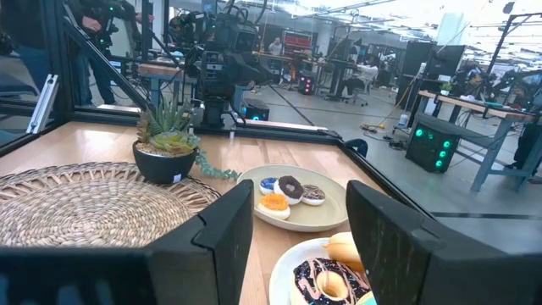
Query: Tell me whether the plate at <334, 215> is left or right of the end effector.
Result: Right, I think.
Query: Project the fingertip-to-plate at <334, 215> vector onto the approach axis: how long is it? (Unit: centimetres)
Result: 27.9 cm in the pointing direction.
